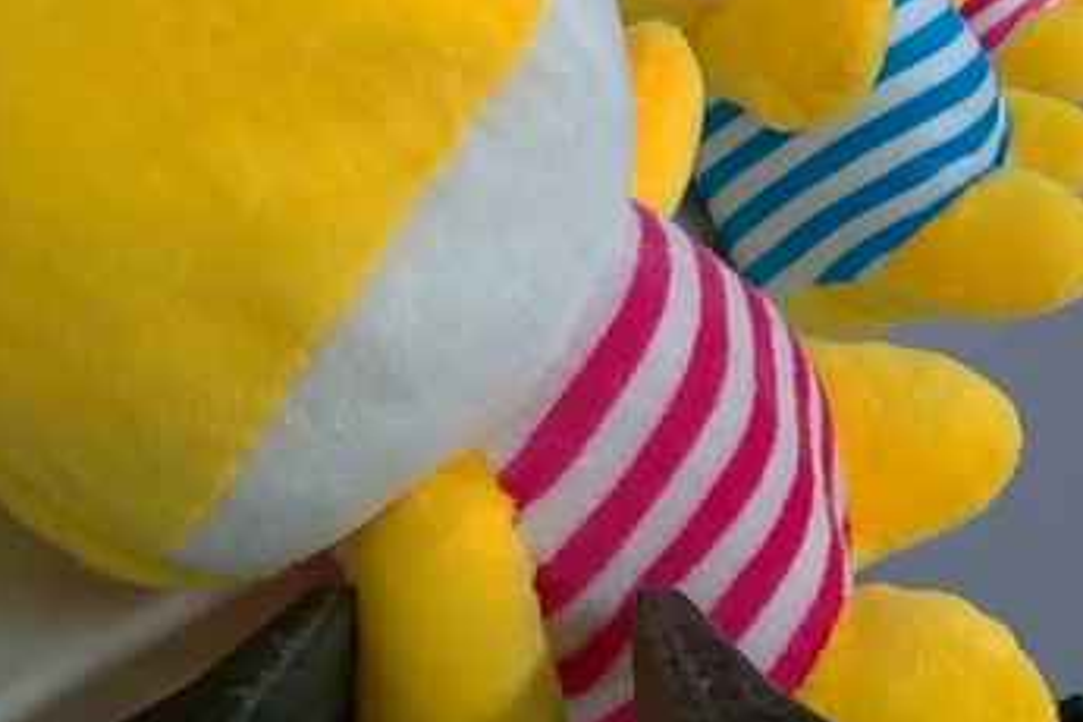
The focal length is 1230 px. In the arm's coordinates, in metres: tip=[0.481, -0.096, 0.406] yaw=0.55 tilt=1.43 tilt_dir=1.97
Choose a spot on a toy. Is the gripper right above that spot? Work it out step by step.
Toy: at (218, 211)
Going straight down, the gripper lands at: (497, 600)
Error right in the picture ≈ -0.055 m
Error up in the picture ≈ 0.016 m
Picture right, in the arm's axes = (cos(yaw), sin(yaw)) = (cos(0.55), sin(0.55)) = (0.853, 0.523)
Picture up, in the arm's axes = (-sin(yaw), cos(yaw)) = (-0.523, 0.853)
Move = error right × picture right + error up × picture up = -0.055 × (0.853, 0.523) + 0.016 × (-0.523, 0.853) = (-0.055, -0.015) m
Target = tip + move = (0.481, -0.096) + (-0.055, -0.015) = (0.426, -0.111) m
Length of the move = √((-0.055)² + (-0.015)²) = 0.057 m
Lined up (within 0.02 m)? 0.057 ≥ 0.02, so no
